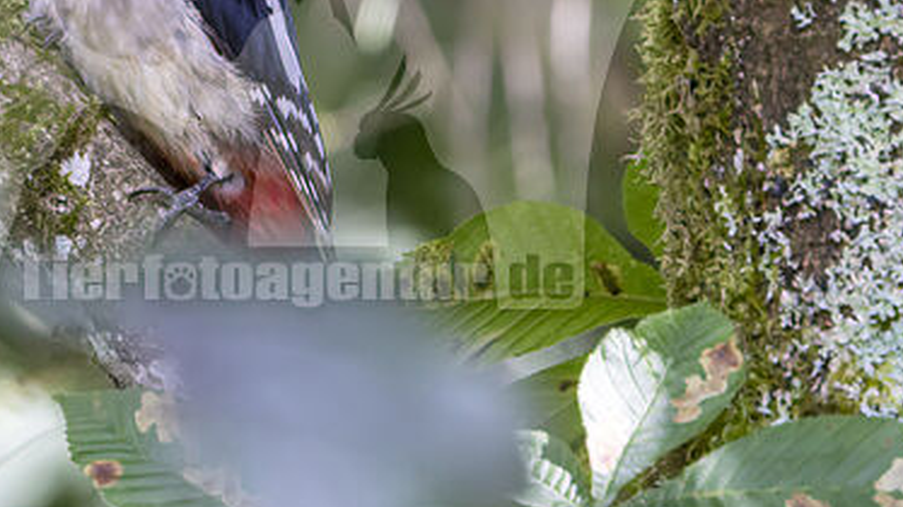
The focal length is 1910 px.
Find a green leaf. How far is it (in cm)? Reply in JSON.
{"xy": [534, 278], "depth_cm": 62.1}
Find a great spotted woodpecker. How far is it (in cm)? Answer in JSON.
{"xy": [177, 22], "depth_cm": 76.1}
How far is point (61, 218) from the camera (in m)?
0.624
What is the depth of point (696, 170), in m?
0.579
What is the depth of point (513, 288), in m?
0.618
